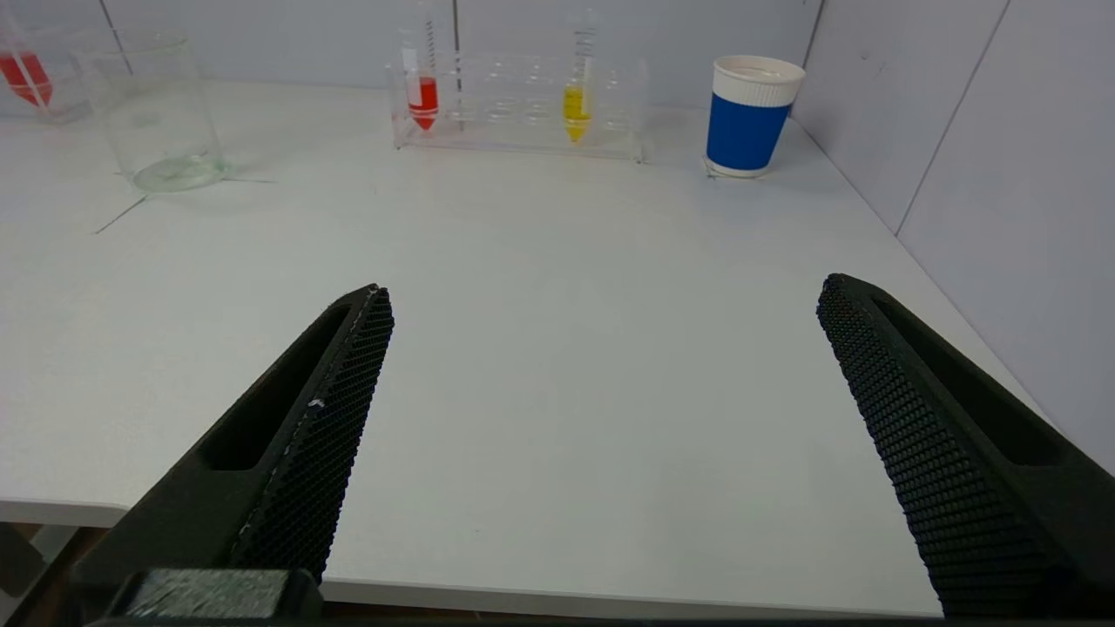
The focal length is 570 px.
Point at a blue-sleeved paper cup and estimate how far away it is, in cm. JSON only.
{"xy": [756, 81], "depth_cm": 45.9}
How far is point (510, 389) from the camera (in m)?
0.29
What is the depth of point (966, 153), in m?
0.37
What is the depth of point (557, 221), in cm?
43.5
